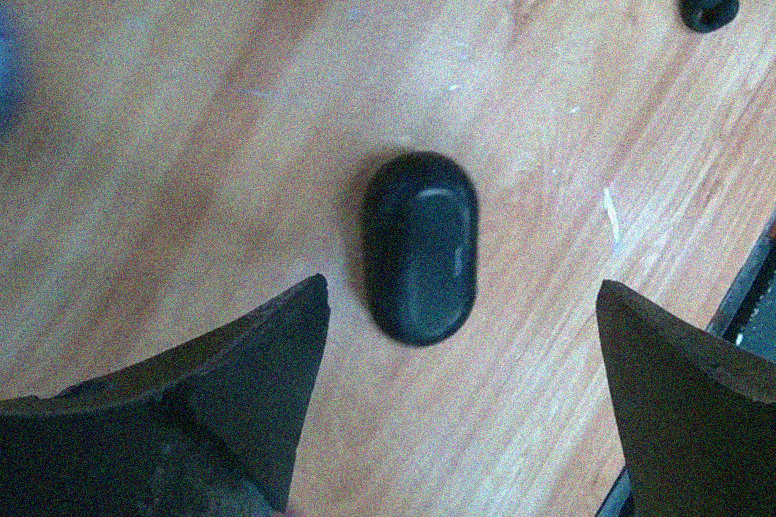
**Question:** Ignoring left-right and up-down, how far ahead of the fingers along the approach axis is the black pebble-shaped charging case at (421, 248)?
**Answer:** 0.018 meters

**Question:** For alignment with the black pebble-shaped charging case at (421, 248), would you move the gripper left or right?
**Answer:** Left

